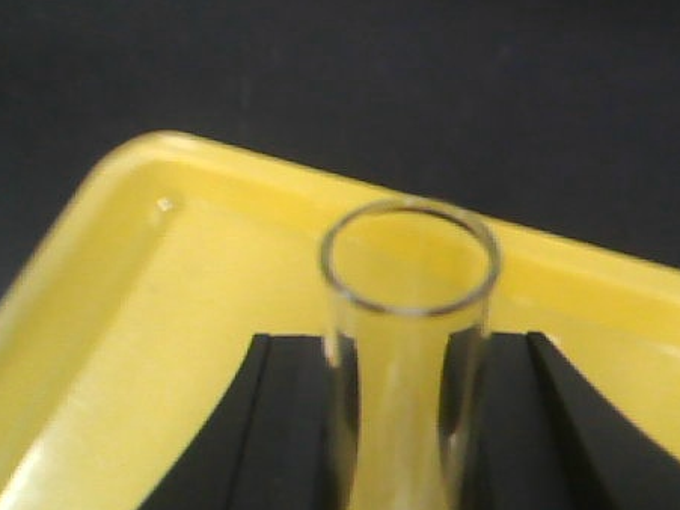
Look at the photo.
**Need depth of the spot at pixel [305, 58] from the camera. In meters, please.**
0.439 m

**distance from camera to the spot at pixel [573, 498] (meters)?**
0.082 m

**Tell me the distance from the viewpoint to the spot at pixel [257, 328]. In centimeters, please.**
36.9 cm

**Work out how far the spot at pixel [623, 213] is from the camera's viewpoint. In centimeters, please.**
35.1 cm

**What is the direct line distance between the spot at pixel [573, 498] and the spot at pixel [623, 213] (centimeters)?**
29.4 cm

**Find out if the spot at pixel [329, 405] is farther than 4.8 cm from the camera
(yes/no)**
Yes

